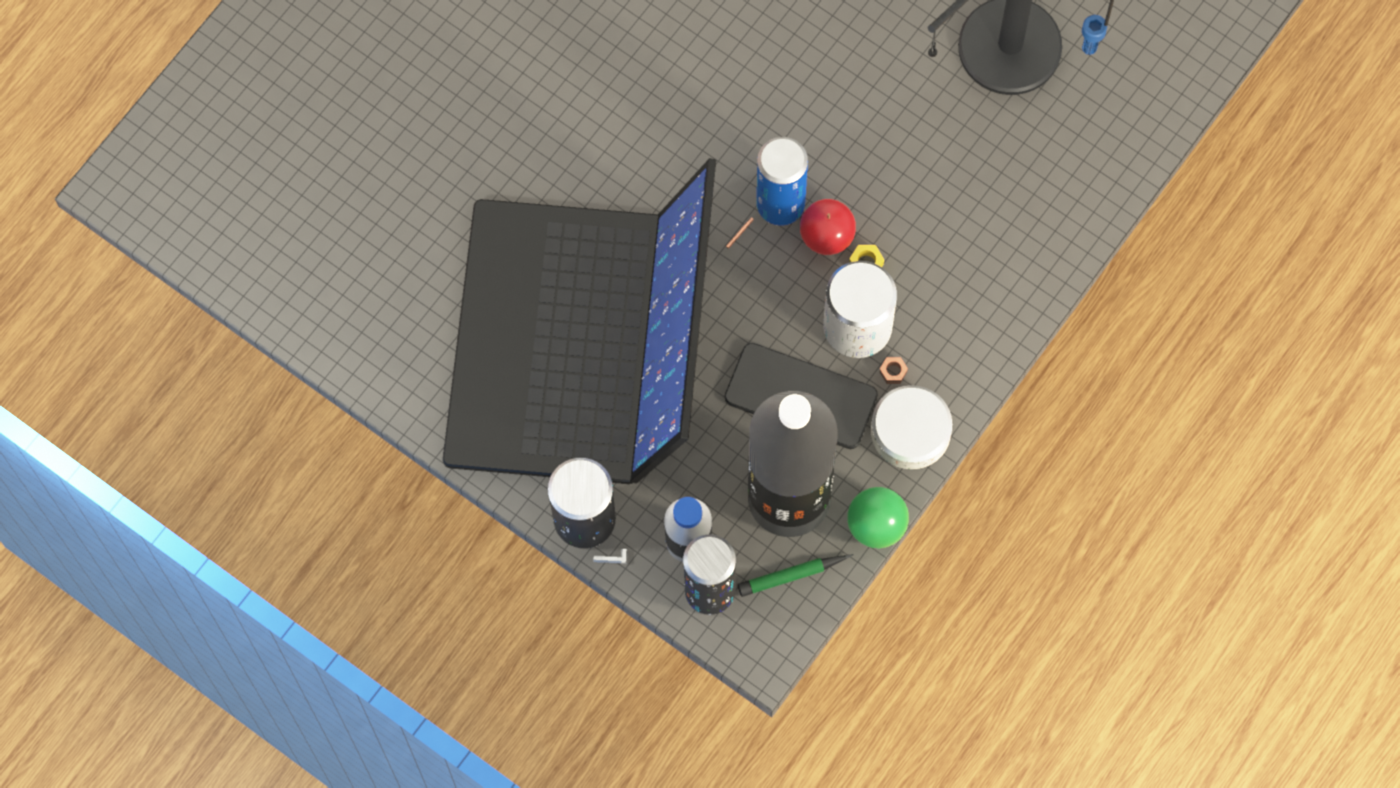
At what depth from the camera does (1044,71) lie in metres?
3.749

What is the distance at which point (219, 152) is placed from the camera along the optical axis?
3.741 m

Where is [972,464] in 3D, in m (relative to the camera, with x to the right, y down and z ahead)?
(0.344, 0.089, 4.310)

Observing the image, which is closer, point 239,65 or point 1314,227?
point 239,65

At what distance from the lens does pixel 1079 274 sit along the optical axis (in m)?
3.691

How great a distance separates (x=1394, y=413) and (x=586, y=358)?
1.210 m

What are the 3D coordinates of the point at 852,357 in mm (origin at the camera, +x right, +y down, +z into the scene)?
(164, -39, 3660)

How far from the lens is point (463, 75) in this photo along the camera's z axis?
12.359 ft

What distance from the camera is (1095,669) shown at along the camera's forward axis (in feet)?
13.872

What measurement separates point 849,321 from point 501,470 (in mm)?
403

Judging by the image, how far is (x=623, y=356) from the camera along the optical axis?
365.2cm

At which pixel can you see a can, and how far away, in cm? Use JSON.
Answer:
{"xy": [709, 574], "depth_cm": 345.3}

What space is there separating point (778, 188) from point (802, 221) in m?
0.081

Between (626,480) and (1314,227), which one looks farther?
(1314,227)

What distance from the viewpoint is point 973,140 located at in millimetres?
3740

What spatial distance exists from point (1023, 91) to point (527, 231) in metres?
0.567

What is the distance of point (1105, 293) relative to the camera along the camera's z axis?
14.365 feet

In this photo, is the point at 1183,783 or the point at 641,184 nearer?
the point at 641,184
